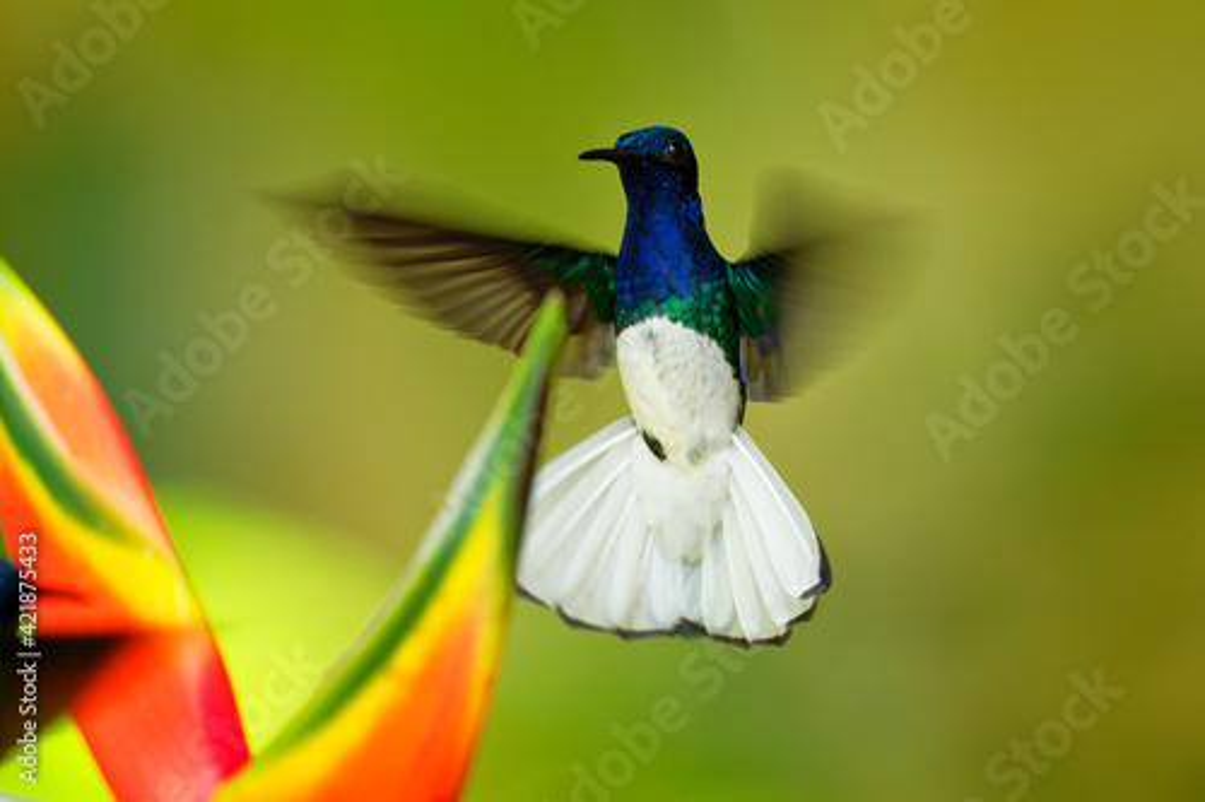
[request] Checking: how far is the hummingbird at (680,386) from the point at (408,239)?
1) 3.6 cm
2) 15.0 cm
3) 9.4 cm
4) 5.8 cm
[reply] 4
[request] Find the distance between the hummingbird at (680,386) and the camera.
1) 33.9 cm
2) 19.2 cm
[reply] 1
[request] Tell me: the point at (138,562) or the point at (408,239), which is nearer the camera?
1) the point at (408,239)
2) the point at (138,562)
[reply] 2
